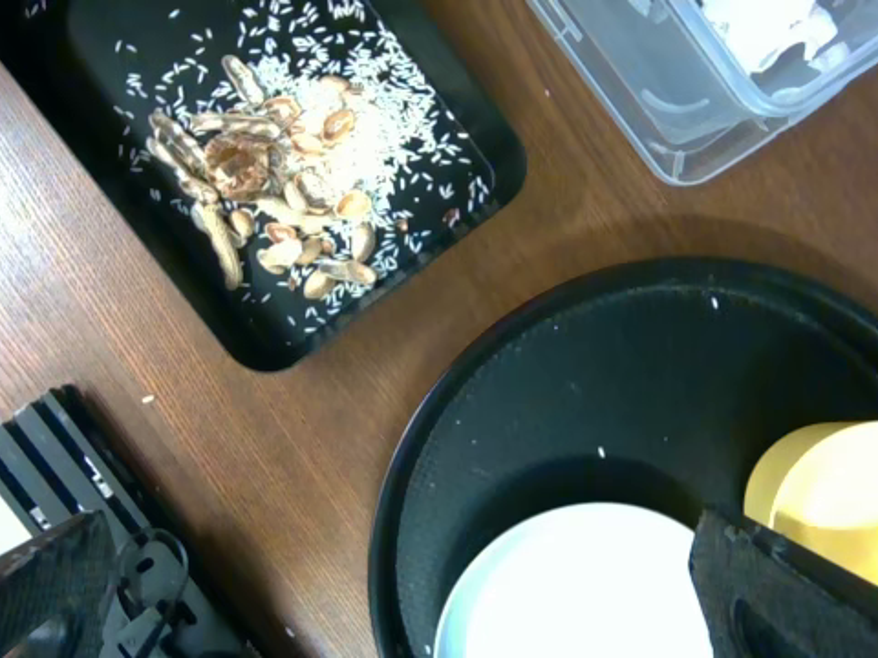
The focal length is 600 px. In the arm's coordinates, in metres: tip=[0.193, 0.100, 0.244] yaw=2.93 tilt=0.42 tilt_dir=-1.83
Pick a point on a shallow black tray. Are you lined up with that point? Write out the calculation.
Shallow black tray: at (621, 399)
Going straight down, the gripper lands at: (399, 373)
Gap right in the image ≈ 0.133 m
Gap up in the image ≈ -0.014 m
Image right, in the arm's axes = (cos(yaw), sin(yaw)) = (cos(2.93), sin(2.93)) = (-0.978, 0.210)
Image up, in the arm's axes = (-sin(yaw), cos(yaw)) = (-0.210, -0.978)
Move = gap right × image right + gap up × image up = 0.133 × (-0.978, 0.210) + (-0.014) × (-0.210, -0.978) = (-0.127, 0.042) m
Target = tip + move = (0.193, 0.100) + (-0.127, 0.042) = (0.066, 0.142) m
Distance to move = √((-0.127)² + 0.042²) = 0.134 m
Lined up (within 0.02 m)? 0.134 ≥ 0.02, so no
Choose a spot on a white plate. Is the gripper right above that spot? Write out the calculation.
White plate: at (573, 591)
Going straight down, the gripper lands at: (399, 373)
Gap right in the image ≈ 0.107 m
Gap up in the image ≈ -0.131 m
Image right, in the arm's axes = (cos(yaw), sin(yaw)) = (cos(2.93), sin(2.93)) = (-0.978, 0.210)
Image up, in the arm's axes = (-sin(yaw), cos(yaw)) = (-0.210, -0.978)
Move = gap right × image right + gap up × image up = 0.107 × (-0.978, 0.210) + (-0.131) × (-0.210, -0.978) = (-0.077, 0.151) m
Target = tip + move = (0.193, 0.100) + (-0.077, 0.151) = (0.116, 0.251) m
Distance to move = √((-0.077)² + 0.151²) = 0.169 m
Lined up (within 0.02 m)? 0.169 ≥ 0.02, so no
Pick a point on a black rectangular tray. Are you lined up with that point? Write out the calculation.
Black rectangular tray: at (72, 46)
Going straight down, the gripper lands at: (399, 373)
Gap right in the image ≈ -0.190 m
Gap up in the image ≈ 0.188 m
Image right, in the arm's axes = (cos(yaw), sin(yaw)) = (cos(2.93), sin(2.93)) = (-0.978, 0.210)
Image up, in the arm's axes = (-sin(yaw), cos(yaw)) = (-0.210, -0.978)
Move = gap right × image right + gap up × image up = -0.190 × (-0.978, 0.210) + 0.188 × (-0.210, -0.978) = (0.146, -0.224) m
Target = tip + move = (0.193, 0.100) + (0.146, -0.224) = (0.339, -0.124) m
Distance to move = √(0.146² + (-0.224)²) = 0.267 m
Lined up (within 0.02 m)? 0.267 ≥ 0.02, so no
